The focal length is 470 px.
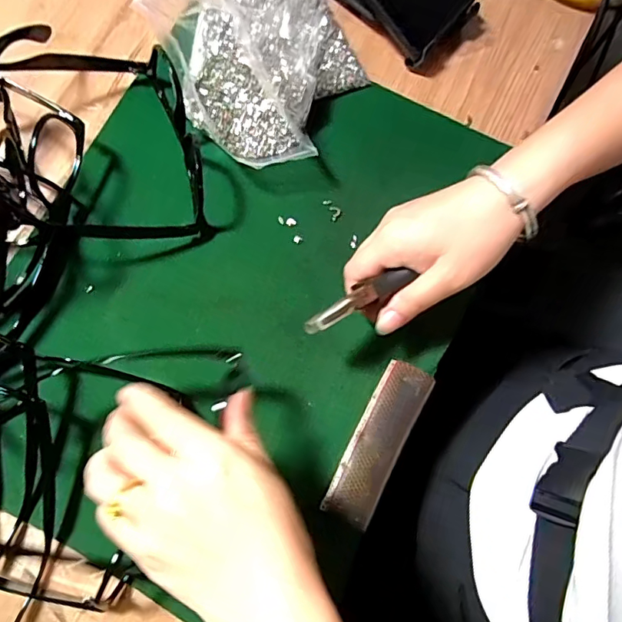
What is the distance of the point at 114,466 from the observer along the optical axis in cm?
21.2

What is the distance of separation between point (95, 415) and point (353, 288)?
0.200 meters

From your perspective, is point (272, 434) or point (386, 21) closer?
point (272, 434)

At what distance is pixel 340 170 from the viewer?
1.292ft

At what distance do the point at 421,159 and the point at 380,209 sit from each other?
0.059 meters

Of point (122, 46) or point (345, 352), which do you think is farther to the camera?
point (122, 46)

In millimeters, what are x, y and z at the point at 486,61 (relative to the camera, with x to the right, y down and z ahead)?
(144, -207, 442)

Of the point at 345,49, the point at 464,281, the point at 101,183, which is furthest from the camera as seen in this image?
the point at 345,49

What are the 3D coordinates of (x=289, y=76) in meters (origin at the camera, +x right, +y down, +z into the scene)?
(-0.019, -0.176, 0.376)

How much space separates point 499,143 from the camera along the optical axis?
1.359 feet

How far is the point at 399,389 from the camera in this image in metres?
0.345

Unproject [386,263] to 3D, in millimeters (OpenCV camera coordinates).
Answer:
(44, -28, 303)

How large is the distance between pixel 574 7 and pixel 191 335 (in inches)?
17.09

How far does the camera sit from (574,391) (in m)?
0.394

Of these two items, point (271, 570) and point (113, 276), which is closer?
point (271, 570)

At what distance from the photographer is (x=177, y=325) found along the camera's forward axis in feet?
1.120

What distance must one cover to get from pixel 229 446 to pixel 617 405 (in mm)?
306

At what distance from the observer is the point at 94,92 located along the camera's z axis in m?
0.382

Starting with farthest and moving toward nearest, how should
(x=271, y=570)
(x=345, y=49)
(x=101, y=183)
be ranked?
(x=345, y=49), (x=101, y=183), (x=271, y=570)

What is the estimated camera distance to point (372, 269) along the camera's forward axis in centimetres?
30.8

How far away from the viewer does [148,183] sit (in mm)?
369

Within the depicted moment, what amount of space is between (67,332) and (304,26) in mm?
295

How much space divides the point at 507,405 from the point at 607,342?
112.8 cm
